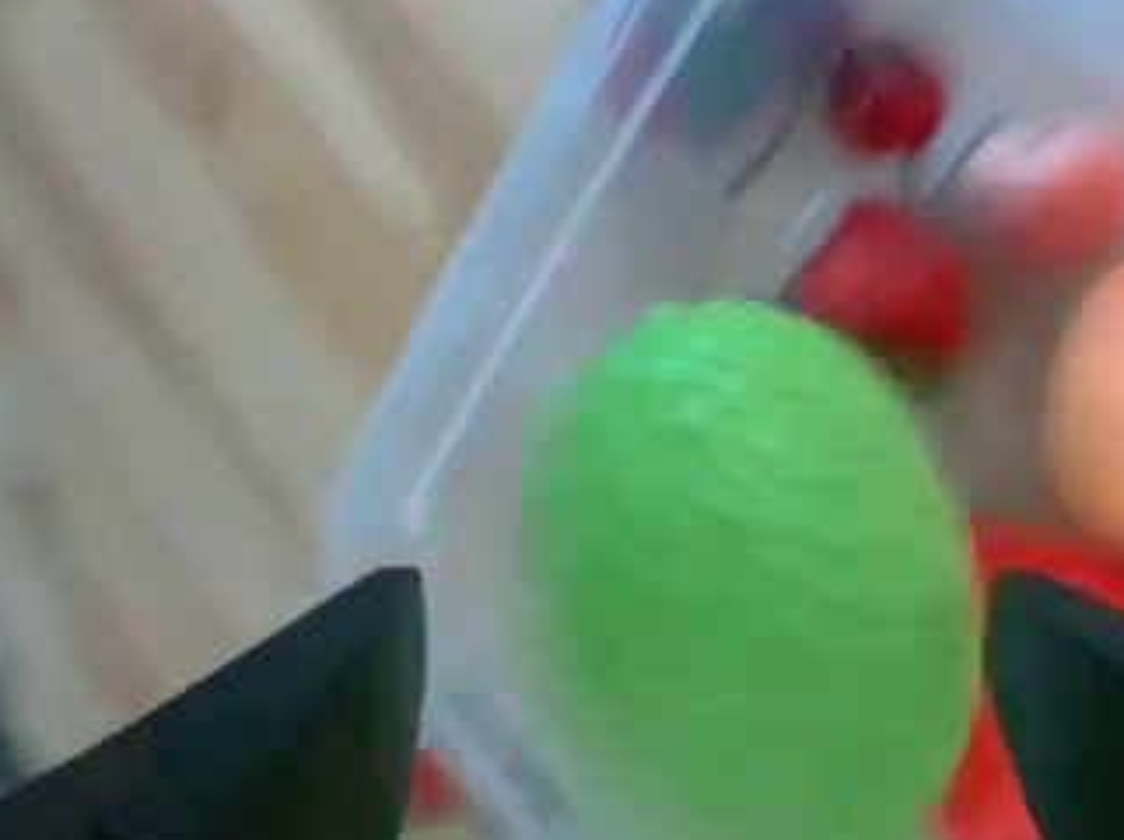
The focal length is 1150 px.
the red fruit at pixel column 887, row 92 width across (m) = 0.023
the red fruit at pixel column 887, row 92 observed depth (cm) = 22.5
